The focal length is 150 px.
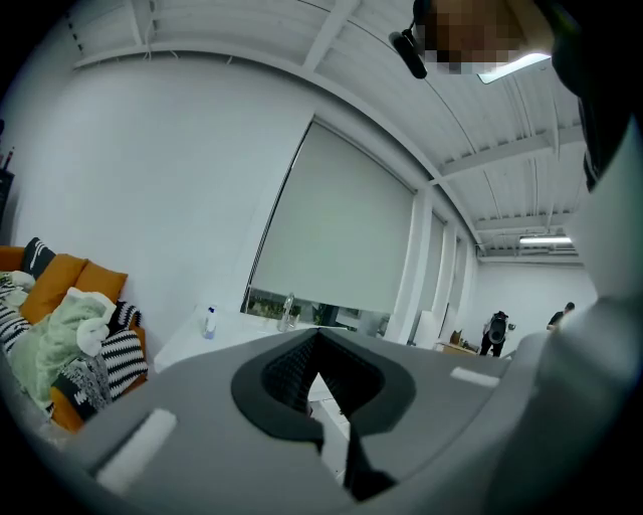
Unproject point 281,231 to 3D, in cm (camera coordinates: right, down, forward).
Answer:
(-25.6, -16.0, 106.6)

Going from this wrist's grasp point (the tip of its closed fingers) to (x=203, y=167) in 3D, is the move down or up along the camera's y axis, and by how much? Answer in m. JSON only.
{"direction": "up", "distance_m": 0.568}

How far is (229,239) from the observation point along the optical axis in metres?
0.778

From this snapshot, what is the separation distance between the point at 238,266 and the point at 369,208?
125.6 centimetres

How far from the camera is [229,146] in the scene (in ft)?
2.486

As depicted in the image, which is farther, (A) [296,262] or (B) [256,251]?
(A) [296,262]

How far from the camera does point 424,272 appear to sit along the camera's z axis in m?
1.635

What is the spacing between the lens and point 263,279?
1.013 m

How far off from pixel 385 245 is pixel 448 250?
1.654m

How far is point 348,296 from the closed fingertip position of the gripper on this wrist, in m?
1.272

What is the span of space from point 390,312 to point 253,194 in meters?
1.757

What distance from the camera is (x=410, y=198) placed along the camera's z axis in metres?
1.770

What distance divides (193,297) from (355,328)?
1.791 metres

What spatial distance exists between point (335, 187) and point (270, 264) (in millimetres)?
840

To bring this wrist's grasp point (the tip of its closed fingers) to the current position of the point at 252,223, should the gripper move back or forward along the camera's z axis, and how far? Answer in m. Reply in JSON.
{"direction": "forward", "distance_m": 0.722}

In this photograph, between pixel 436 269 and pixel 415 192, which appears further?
pixel 436 269

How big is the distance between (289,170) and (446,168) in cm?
195.7

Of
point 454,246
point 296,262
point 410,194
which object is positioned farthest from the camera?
point 454,246

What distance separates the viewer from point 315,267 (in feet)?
3.855

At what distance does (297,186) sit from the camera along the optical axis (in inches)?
44.03

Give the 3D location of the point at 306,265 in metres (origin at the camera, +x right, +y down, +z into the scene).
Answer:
(-0.080, 0.084, 1.144)

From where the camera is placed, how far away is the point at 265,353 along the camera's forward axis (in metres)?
0.070

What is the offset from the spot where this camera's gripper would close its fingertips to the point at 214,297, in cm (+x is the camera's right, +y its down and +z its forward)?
(-58.4, 18.9, 62.7)

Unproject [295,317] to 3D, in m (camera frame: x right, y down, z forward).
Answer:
(-0.125, 0.368, 0.836)

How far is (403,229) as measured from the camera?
1.674m

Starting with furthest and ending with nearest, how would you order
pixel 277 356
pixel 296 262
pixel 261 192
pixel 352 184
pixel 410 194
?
pixel 410 194 > pixel 352 184 > pixel 296 262 > pixel 261 192 > pixel 277 356

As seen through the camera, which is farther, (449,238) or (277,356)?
(449,238)
